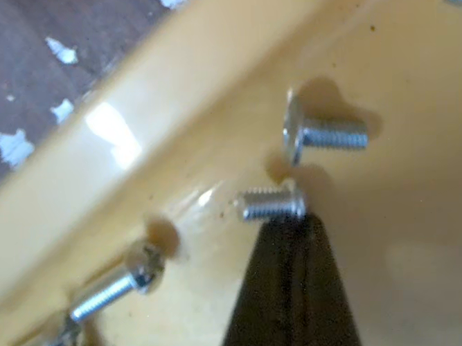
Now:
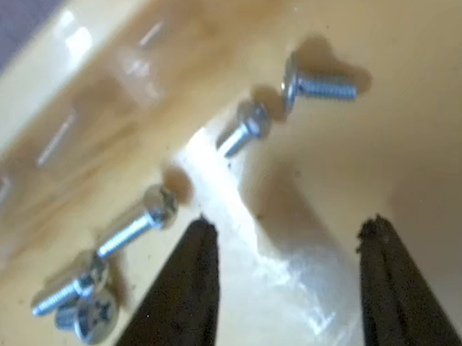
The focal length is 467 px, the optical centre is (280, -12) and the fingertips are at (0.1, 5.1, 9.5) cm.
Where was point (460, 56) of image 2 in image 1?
out of view
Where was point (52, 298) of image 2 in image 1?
out of view
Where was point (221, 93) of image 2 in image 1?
[214, 138]
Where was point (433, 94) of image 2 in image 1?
[450, 140]
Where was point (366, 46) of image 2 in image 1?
[376, 87]
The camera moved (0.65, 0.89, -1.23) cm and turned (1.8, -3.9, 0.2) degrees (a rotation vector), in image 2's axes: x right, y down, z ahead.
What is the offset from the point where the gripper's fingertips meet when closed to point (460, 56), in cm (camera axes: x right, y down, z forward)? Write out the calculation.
Same point in image 1: out of view, so can't triangulate
Estimated depth ≈ 10.0 cm
Right of the camera = (x − centre x) × depth / focal length = (460 − 280) × 10.0 / 467 = 3.9 cm
Down from the camera = (y − centre y) × depth / focal length = (56 − (-12)) × 10.0 / 467 = 1.5 cm
From the fingertips = (right, down, depth) − fingertips = (3.9, 1.5, 10.0) − (0.1, 5.1, 9.5) = (3.8, -3.6, 0.5) cm
Between the fingers? no
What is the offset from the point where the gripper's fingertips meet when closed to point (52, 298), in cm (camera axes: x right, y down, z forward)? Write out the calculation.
Same point in image 1: out of view, so can't triangulate
Estimated depth ≈ 11.7 cm
Right of the camera ≈ -5.7 cm
Down from the camera ≈ 7.3 cm
From the fingertips = (right, down, depth) − fingertips = (-5.7, 7.3, 11.7) − (0.1, 5.1, 9.5) = (-5.8, 2.2, 2.2) cm
Between the fingers? no
